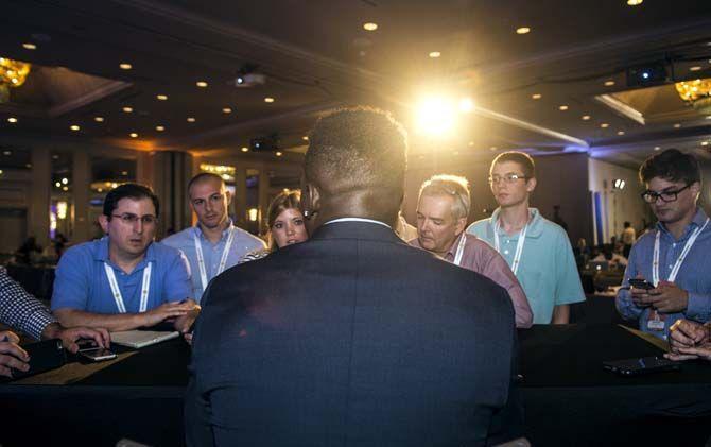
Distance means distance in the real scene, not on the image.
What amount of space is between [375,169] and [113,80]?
9.32m

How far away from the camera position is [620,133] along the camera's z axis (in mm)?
13906

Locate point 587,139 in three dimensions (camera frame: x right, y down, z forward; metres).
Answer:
(6.62, -2.39, 15.06)

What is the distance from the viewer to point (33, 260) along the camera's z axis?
11391 millimetres

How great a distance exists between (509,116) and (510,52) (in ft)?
13.8

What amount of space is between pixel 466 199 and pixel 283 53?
5.53 metres

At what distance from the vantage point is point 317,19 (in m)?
6.46

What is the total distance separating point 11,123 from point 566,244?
13348 millimetres

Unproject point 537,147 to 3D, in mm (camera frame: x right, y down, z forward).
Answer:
(5389, -2263, 15617)

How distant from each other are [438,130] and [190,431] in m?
12.1

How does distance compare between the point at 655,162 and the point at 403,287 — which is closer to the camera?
the point at 403,287

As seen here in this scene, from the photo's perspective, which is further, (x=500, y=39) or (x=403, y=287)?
(x=500, y=39)

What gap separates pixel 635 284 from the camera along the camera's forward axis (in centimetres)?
221

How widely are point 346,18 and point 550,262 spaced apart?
452cm

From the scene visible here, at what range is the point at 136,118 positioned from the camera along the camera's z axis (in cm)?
1167

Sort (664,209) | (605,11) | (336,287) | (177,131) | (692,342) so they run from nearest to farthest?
(336,287) → (692,342) → (664,209) → (605,11) → (177,131)

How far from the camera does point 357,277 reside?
936mm

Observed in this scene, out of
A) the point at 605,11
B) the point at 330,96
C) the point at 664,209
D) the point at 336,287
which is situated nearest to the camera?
the point at 336,287

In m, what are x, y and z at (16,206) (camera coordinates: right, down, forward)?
(-9.24, -0.46, 14.38)

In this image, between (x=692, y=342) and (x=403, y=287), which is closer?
(x=403, y=287)

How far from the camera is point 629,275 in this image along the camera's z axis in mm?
2814

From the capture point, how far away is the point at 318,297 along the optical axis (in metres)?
0.92

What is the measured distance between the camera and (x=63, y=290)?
2.60 m
